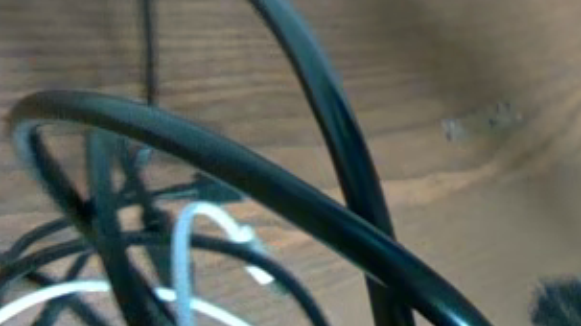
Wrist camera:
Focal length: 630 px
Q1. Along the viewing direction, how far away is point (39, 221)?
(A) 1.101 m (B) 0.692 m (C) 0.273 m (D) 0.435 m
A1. (C) 0.273 m

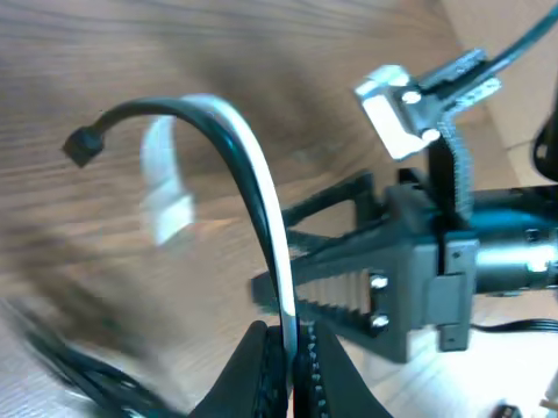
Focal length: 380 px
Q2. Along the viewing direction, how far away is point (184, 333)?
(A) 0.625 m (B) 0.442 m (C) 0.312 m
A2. (C) 0.312 m

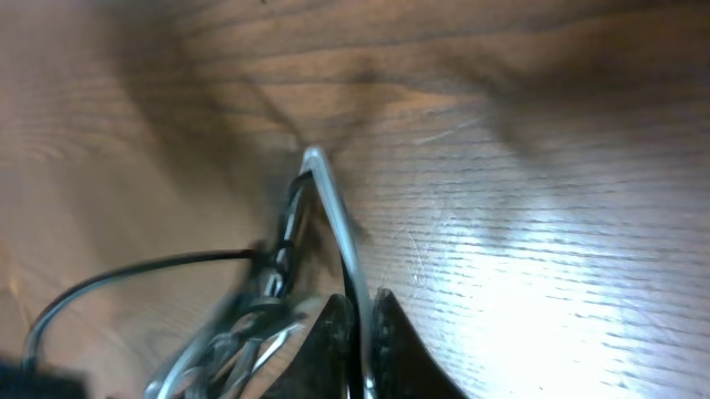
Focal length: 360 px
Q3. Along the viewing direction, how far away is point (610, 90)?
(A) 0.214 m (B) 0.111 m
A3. (B) 0.111 m

